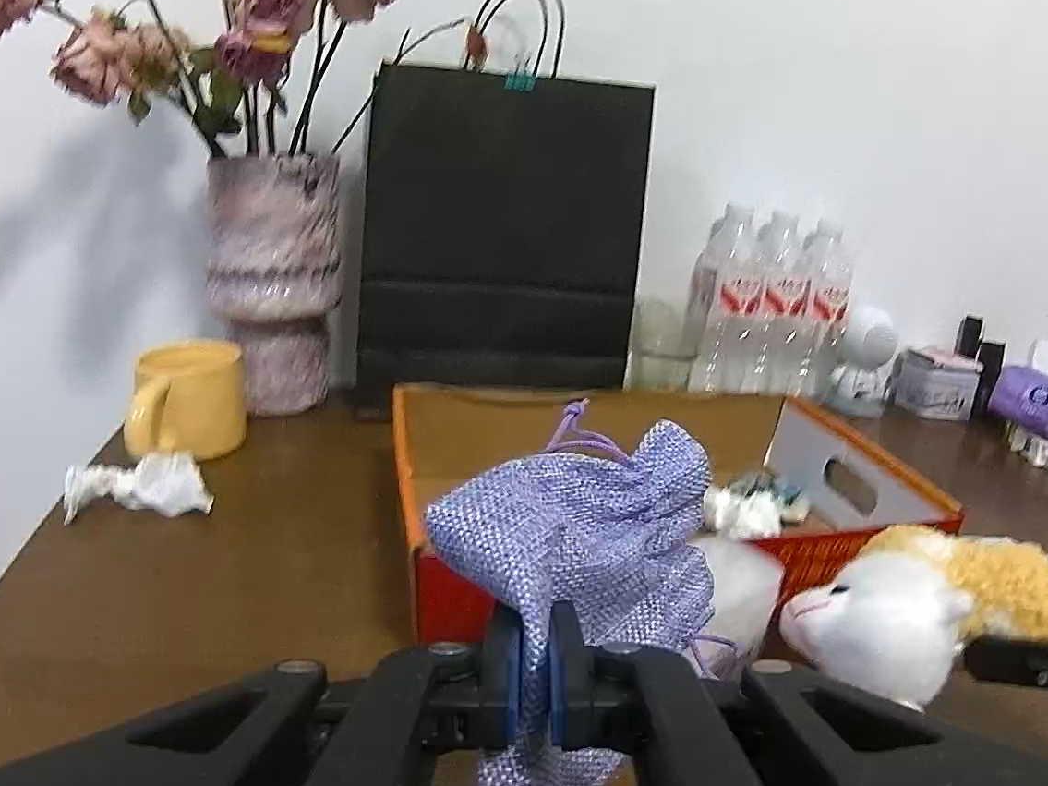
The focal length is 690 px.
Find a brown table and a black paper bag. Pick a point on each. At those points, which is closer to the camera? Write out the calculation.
Brown table: pixel (214, 597), depth ≈ 36.0 cm
Black paper bag: pixel (506, 225), depth ≈ 60.0 cm
Depths: 36.0 < 60.0
Closer: brown table
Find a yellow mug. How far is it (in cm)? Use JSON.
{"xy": [187, 397], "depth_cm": 49.5}
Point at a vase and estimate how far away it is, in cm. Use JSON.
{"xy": [274, 283], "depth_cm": 56.4}
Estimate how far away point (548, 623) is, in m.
0.123
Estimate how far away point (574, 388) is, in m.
0.663
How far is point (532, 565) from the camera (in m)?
0.129
